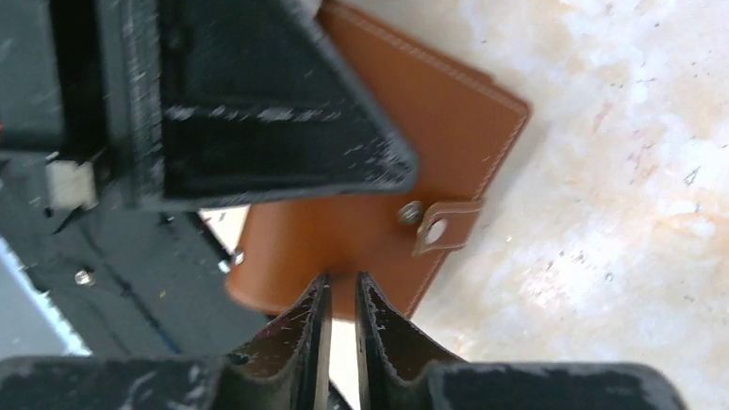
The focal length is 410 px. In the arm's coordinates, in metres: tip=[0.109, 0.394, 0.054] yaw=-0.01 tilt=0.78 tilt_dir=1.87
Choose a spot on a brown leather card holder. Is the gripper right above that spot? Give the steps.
Brown leather card holder: pixel (390, 236)
Where the gripper would land: (344, 277)
Offset right in the picture ≈ 0.016 m
Offset up in the picture ≈ 0.015 m
Picture right, in the arm's axes = (cos(yaw), sin(yaw)) = (cos(-0.01), sin(-0.01)) = (1.000, -0.010)
Picture up, in the arm's axes = (-sin(yaw), cos(yaw)) = (0.010, 1.000)
Move = offset right × picture right + offset up × picture up = 0.016 × (1.000, -0.010) + 0.015 × (0.010, 1.000) = (0.016, 0.015) m
Goal = tip + move = (0.109, 0.394) + (0.016, 0.015) = (0.125, 0.409) m
Length of the move = √(0.016² + 0.015²) = 0.022 m
Lined up (within 0.02 m)? 0.022 ≥ 0.02, so no
